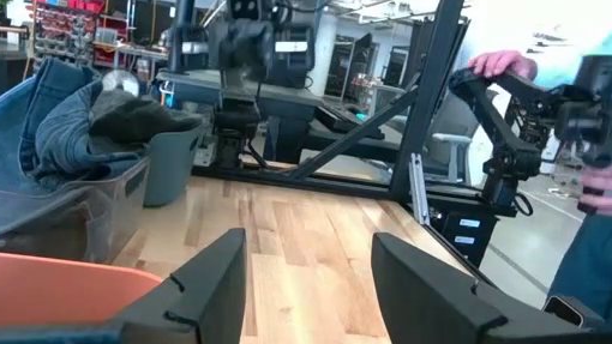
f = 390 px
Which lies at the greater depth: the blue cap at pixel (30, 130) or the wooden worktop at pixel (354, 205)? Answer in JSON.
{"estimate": "wooden worktop"}

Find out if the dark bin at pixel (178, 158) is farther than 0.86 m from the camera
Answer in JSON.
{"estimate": false}

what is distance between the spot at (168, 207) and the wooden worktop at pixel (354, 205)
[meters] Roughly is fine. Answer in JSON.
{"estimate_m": 0.34}

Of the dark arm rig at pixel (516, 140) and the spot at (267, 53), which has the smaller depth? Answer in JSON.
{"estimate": "spot at (267, 53)"}

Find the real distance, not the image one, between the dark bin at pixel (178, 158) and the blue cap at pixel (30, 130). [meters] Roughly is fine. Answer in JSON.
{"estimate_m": 0.20}

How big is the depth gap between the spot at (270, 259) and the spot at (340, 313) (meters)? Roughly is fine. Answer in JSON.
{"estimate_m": 0.08}

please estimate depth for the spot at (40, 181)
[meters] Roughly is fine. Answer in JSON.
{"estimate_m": 0.38}

